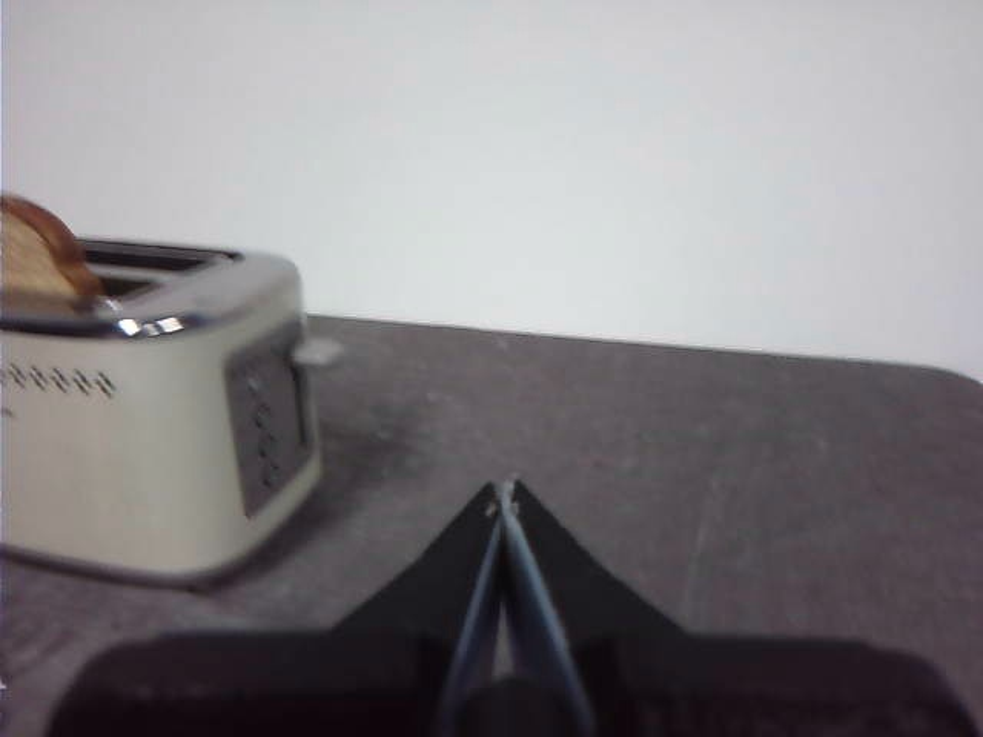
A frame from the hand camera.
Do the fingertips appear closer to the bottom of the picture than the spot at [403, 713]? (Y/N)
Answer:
N
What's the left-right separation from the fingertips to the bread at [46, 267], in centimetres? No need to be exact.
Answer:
26 left
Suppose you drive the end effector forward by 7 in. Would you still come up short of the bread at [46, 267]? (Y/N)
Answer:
Y
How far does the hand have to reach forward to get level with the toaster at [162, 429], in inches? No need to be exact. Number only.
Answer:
9
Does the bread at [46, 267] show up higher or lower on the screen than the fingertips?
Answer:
higher
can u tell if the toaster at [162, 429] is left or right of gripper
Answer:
left
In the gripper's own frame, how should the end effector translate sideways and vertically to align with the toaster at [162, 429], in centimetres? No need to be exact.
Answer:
18 left and 9 down
